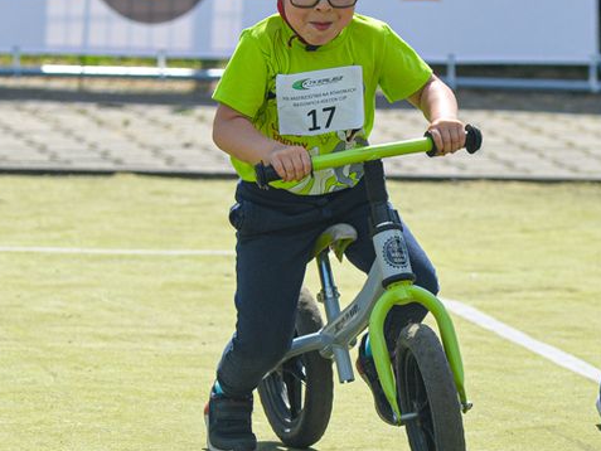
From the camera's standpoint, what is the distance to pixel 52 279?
53.9 ft

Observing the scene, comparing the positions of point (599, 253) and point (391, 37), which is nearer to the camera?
point (391, 37)

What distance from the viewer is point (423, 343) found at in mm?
10304

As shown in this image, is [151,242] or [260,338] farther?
[151,242]

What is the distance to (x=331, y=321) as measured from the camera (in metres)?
11.2

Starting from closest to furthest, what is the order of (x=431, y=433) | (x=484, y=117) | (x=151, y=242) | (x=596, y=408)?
(x=431, y=433) → (x=596, y=408) → (x=151, y=242) → (x=484, y=117)

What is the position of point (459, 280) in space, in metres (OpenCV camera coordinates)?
(0.65, 0.22, 16.95)

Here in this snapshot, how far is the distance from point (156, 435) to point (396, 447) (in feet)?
2.25

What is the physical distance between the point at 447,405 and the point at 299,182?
3.16ft

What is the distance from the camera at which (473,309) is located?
15.8 metres

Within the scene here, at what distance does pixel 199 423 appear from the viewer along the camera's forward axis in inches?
480

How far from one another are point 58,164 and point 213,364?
26.2ft

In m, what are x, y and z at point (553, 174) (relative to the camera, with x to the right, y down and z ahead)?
(1.35, -0.27, 21.99)

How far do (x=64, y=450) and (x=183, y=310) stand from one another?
13.4 feet

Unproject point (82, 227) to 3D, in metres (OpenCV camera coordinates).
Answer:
(-0.98, 0.01, 18.71)

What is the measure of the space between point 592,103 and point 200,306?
11265mm

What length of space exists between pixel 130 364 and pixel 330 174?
2.59 metres

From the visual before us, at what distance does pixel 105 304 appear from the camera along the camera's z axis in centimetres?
1556

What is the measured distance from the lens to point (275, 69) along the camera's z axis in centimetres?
1114

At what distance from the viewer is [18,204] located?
19.7 meters

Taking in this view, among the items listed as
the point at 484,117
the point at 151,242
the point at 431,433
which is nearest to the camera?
the point at 431,433

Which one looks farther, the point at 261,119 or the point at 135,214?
the point at 135,214

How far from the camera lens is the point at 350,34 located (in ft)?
37.1
